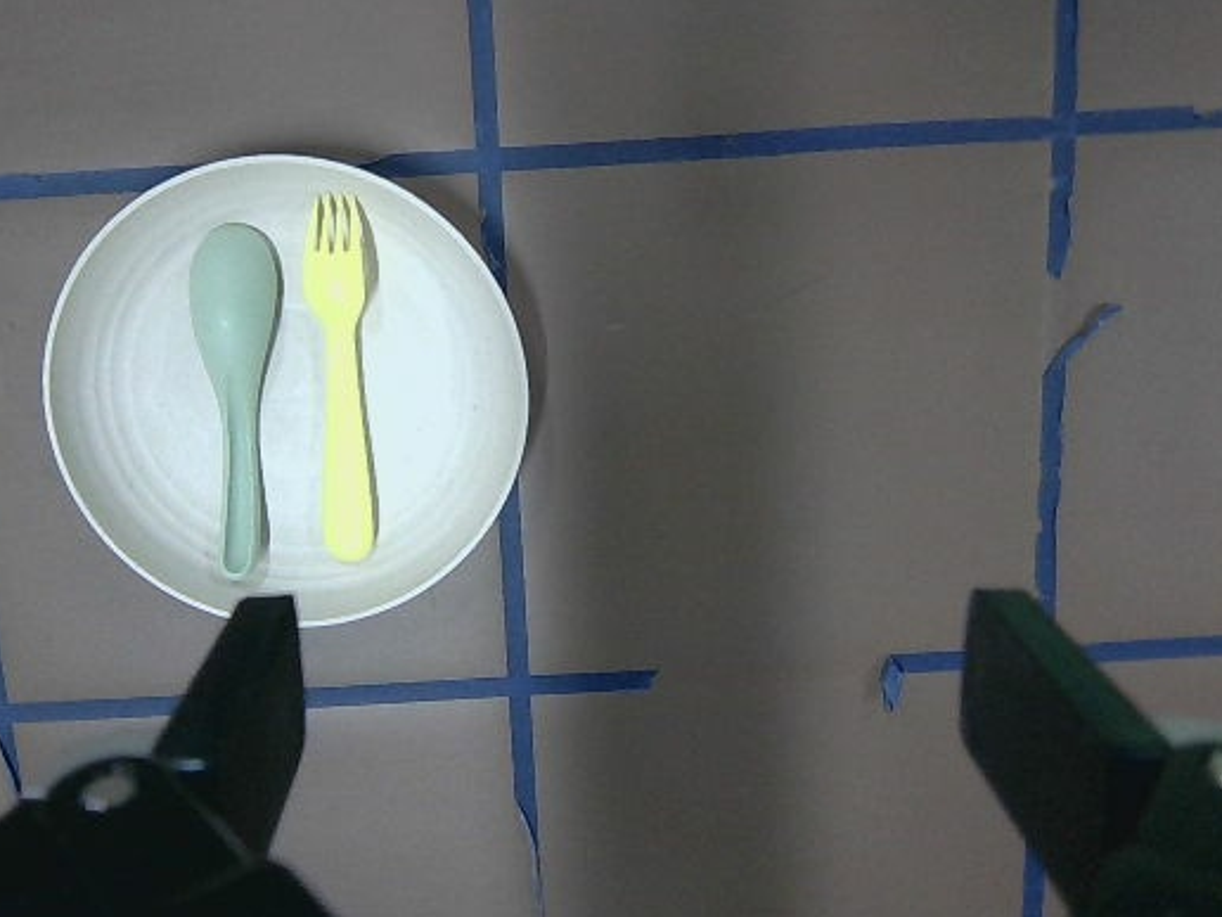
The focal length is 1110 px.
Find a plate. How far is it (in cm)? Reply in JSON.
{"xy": [436, 380], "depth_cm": 48.0}
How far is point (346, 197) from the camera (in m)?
0.455
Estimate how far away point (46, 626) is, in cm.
50.7
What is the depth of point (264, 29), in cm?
45.0
